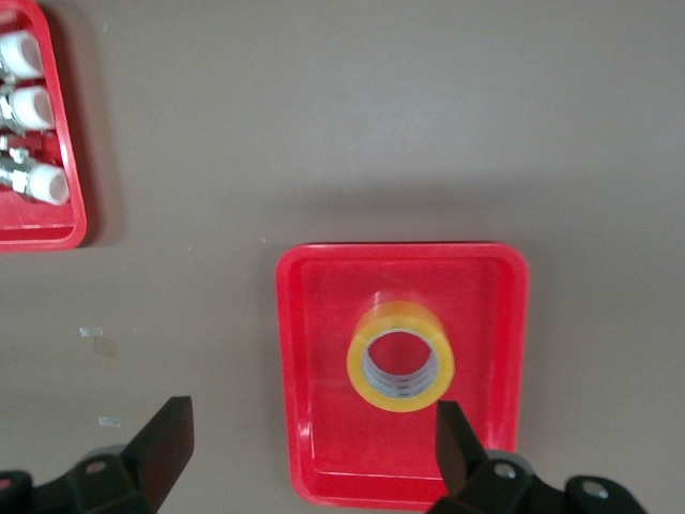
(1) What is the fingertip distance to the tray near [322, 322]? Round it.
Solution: 33 cm
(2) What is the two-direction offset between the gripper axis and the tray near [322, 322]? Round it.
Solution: left by 1 cm and down by 5 cm
